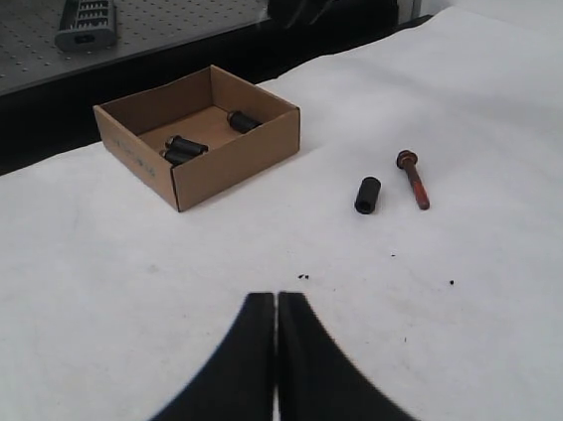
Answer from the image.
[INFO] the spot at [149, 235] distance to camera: 408 mm
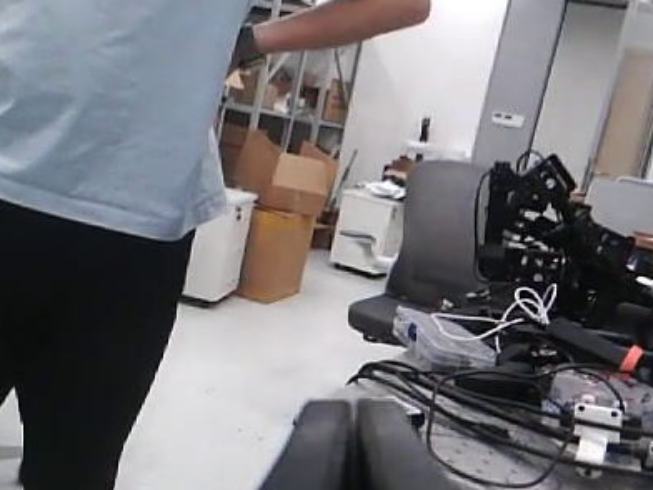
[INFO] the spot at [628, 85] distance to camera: 5342 mm
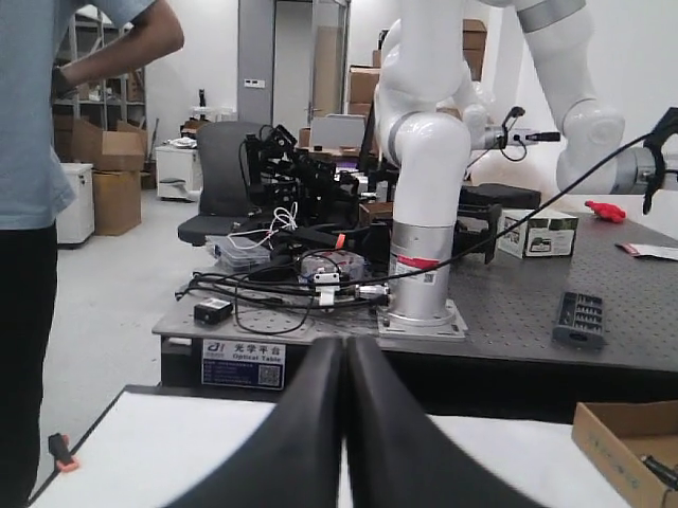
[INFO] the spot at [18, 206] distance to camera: 766 mm
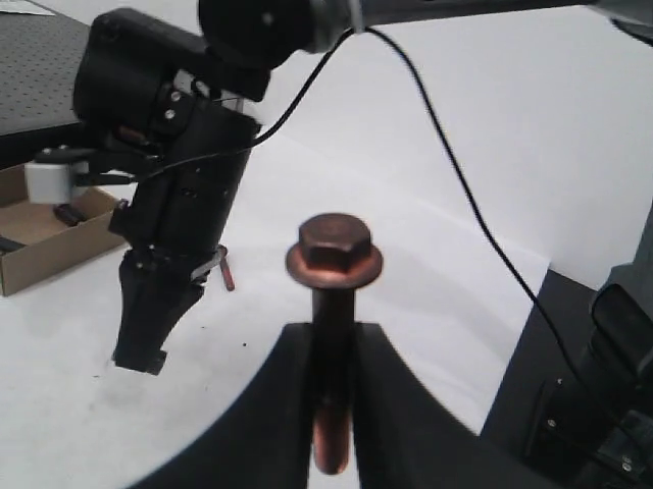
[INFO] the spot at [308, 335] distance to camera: 107 mm
